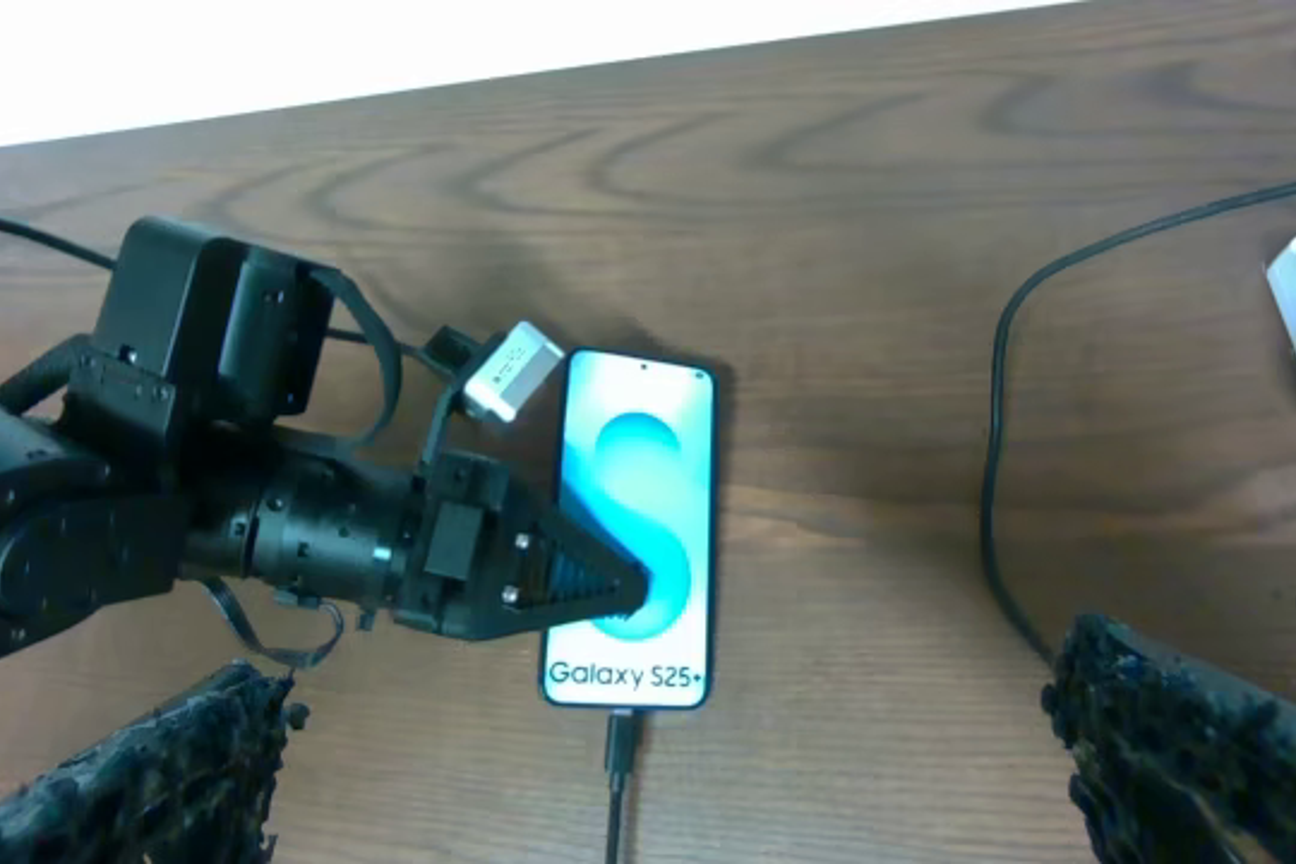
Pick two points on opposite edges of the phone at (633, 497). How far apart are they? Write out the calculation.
Actual size ~ 16.4 cm
Edge pixels: (624, 705), (640, 359)
Size in pixels = sqrt((640 - 624)**2 + (705 - 359)**2) = 346 px
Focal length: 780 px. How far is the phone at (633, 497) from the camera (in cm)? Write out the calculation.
Depth = focal length * actual size / size in pixels = 780 * 16.4 / 346 = 37.0 cm
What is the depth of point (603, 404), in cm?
38.0
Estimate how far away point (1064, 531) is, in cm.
34.7
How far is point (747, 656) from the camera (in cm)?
35.2
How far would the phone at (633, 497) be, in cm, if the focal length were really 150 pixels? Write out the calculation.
Depth = focal length * actual size / size in pixels = 150 * 16.4 / 346 = 7.1 cm
